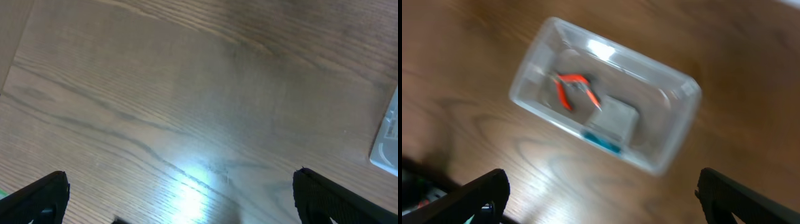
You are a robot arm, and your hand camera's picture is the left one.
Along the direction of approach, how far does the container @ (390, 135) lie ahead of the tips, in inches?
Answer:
I'd say 8.4 in.
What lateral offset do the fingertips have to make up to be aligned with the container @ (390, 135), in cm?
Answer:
31.7 cm right to line up with the container @ (390, 135).
